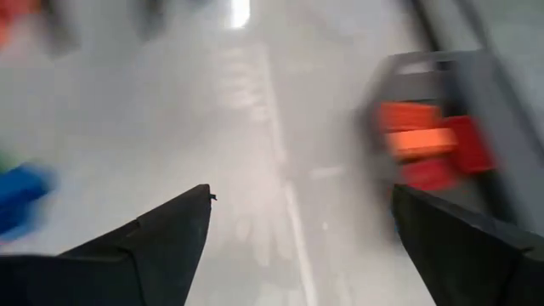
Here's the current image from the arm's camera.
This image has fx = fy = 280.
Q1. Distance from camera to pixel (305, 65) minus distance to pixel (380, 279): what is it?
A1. Roughly 7.9 centimeters farther from the camera.

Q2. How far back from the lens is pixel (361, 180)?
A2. Around 30.7 centimeters.

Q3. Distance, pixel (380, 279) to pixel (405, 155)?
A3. My estimate is 12.6 centimeters.

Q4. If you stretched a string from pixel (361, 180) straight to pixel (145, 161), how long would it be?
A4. About 23.4 centimeters, straight-line.

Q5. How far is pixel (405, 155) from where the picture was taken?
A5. Somewhere near 27.7 centimeters.

